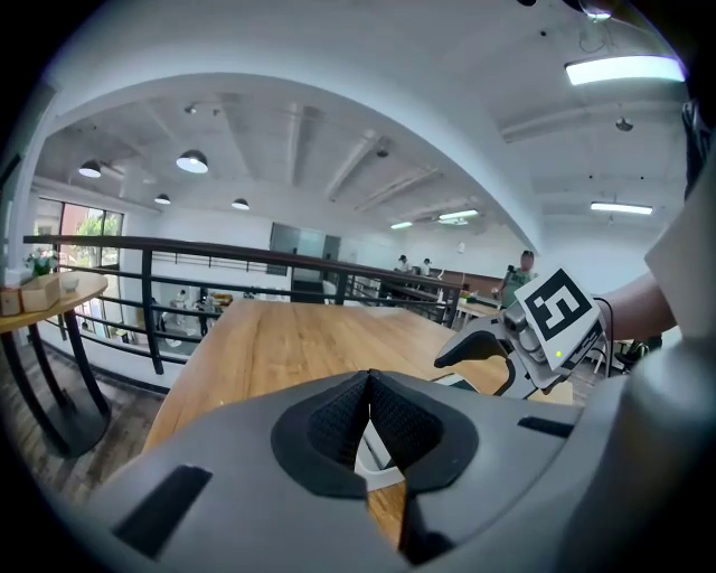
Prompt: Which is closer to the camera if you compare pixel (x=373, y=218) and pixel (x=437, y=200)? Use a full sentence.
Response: In this photo, of pixel (x=373, y=218) and pixel (x=437, y=200), the one closer to the camera is pixel (x=437, y=200).

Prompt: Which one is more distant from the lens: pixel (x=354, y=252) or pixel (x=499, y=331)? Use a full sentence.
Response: Of the pair pixel (x=354, y=252) and pixel (x=499, y=331), the one farther out is pixel (x=354, y=252).

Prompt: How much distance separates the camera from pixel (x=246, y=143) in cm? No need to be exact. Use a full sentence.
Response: Judging by eye, pixel (x=246, y=143) is 285cm from the camera.

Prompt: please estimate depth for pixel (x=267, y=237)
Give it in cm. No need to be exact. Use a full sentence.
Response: In this image, the depth of pixel (x=267, y=237) is roughly 562cm.

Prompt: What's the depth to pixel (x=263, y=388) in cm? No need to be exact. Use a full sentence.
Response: From the viewpoint of this photo, pixel (x=263, y=388) is 26cm away.

